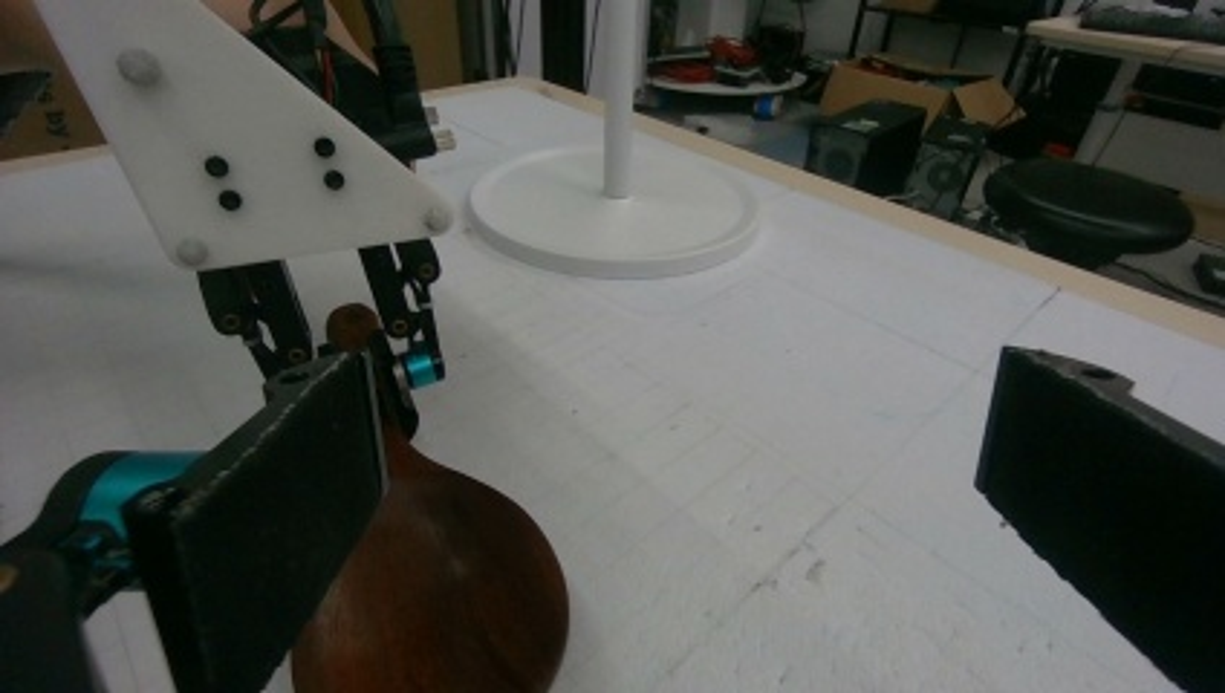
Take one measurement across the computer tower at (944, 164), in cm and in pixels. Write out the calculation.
Physical size: about 14.0 cm
Endpoints: (919, 154), (972, 175)
Size in pixels = sqrt((972 - 919)^2 + (175 - 154)^2) = 57 px
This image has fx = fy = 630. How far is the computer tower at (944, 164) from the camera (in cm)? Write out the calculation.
Depth = focal length * physical size / size in pixels = 630 * 14.0 / 57 = 154.7 cm
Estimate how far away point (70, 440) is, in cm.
25.7
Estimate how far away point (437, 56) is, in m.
2.01
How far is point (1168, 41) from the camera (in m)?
1.25
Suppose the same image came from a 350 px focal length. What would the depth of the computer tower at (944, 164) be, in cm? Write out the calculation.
Depth = focal length * physical size / size in pixels = 350 * 14.0 / 57 = 86.0 cm
